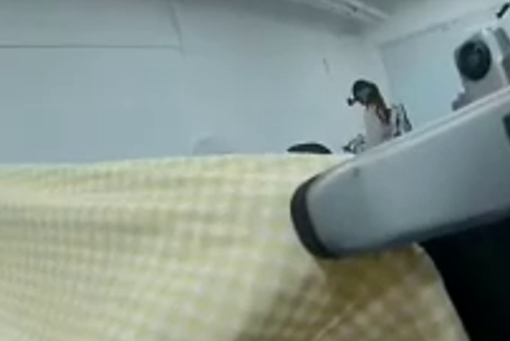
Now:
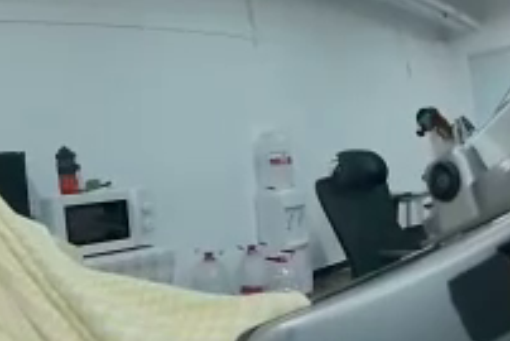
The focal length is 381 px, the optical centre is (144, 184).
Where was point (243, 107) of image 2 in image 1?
[179, 116]
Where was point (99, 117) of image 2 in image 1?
[36, 140]
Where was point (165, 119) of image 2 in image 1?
[105, 137]
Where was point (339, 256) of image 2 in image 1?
hidden
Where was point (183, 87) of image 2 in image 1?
[119, 102]
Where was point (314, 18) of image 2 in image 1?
[235, 25]
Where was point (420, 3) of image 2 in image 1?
[332, 1]
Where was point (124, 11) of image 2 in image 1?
[53, 31]
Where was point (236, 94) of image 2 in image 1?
[171, 105]
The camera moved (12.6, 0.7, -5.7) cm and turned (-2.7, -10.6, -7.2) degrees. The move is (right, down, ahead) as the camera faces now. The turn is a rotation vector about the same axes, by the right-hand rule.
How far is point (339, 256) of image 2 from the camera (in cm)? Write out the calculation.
Match in image 1: hidden, so can't triangulate
Estimated depth ≈ 336.4 cm
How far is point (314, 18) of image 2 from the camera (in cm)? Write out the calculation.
Match in image 1: (235, 25)
Lens distortion: too large to triangulate
Estimated depth ≈ 337.8 cm
